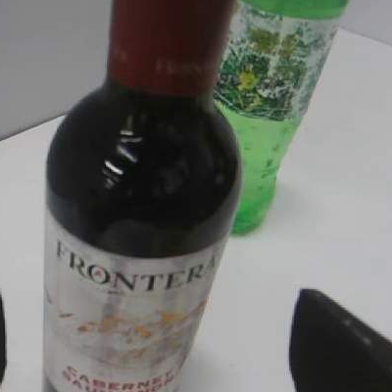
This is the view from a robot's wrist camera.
> Forward gap along the tool axis between gripper tips and the bottle at <140, 249>? Roughly is fine. Reply in plain English.
The bottle at <140, 249>: 1 cm.
> Forward gap along the tool axis between gripper tips and the wine at <133, 181>? Roughly is fine. Reply in plain English.
The wine at <133, 181>: 1 cm.
> Is the wine at <133, 181> on the gripper's line, within 2 cm?
No
